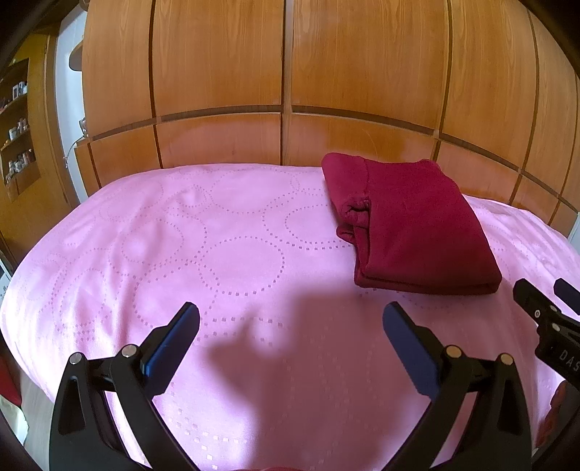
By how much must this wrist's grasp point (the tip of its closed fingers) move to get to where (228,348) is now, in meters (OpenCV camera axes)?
(-0.052, 0.061, 0.046)

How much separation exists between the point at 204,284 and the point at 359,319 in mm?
167

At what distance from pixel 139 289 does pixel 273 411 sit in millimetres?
199

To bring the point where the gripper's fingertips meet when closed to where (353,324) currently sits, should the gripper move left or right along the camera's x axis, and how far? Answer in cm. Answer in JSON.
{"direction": "right", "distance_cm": 6.3}

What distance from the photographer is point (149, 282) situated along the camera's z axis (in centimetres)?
22.7

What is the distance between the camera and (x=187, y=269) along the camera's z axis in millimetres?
248

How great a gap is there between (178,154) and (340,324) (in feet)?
1.99

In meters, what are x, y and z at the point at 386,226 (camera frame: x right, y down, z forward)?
(0.115, -0.016, 0.244)

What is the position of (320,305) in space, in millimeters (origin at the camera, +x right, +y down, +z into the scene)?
(33, 66, 216)

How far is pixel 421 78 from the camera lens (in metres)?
0.35

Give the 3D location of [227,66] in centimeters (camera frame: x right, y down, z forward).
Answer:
(-14.2, -40.9, 38.9)

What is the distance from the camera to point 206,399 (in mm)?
137

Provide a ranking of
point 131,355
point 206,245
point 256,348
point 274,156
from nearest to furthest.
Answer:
point 131,355 → point 256,348 → point 206,245 → point 274,156

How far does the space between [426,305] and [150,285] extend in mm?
324

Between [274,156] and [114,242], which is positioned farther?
[274,156]

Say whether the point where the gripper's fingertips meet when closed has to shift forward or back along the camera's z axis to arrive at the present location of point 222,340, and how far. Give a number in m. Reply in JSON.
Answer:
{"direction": "forward", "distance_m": 0.052}

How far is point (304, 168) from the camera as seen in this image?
1.591ft

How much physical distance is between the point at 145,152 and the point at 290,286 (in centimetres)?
63.2

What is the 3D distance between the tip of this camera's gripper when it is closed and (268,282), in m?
0.11

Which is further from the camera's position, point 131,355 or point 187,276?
point 187,276

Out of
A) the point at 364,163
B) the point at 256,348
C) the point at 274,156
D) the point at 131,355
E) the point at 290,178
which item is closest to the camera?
the point at 131,355

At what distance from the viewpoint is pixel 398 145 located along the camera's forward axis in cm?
48.1

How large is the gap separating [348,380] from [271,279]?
132 mm

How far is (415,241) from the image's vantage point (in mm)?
228

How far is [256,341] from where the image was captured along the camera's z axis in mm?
184

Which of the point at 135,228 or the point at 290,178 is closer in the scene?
the point at 135,228

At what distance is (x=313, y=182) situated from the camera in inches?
16.34
